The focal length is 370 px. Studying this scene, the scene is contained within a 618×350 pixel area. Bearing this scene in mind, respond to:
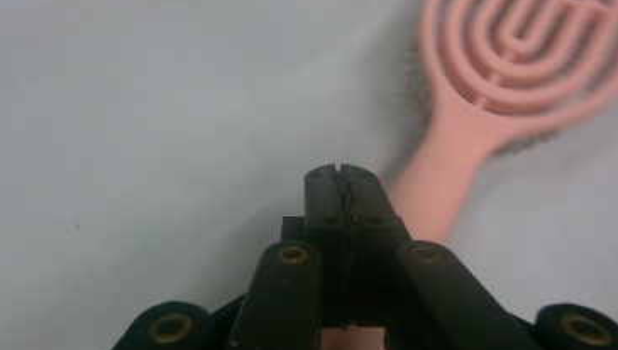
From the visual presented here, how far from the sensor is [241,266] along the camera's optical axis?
0.13 metres

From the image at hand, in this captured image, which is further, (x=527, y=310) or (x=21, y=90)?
(x=21, y=90)

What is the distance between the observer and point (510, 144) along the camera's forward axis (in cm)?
14.9

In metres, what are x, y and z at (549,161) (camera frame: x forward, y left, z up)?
(0.146, -0.095, 0.005)

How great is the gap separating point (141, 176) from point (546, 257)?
0.15 meters

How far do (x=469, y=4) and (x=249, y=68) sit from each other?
93 millimetres

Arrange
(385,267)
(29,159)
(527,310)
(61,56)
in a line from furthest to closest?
(61,56) > (29,159) > (527,310) > (385,267)

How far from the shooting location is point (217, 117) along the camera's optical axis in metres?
0.16

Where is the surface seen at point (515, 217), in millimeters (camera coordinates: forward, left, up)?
(137, -77, -16)

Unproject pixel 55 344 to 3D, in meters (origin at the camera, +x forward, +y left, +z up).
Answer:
(0.121, 0.087, -0.058)

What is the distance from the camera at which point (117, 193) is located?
0.14 metres

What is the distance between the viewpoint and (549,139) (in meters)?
0.15

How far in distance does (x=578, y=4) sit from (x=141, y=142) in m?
0.17

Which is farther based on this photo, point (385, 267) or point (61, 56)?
point (61, 56)

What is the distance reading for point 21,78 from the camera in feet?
0.55

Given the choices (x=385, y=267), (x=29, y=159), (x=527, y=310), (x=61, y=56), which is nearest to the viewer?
(x=385, y=267)

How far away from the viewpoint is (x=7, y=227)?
0.455ft

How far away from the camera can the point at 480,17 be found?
0.14 meters

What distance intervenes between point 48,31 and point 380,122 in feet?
0.55

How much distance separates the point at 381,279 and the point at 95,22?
18.8 centimetres

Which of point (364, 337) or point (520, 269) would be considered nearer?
point (364, 337)

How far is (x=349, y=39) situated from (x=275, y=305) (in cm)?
14.4

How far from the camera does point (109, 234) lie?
137 mm
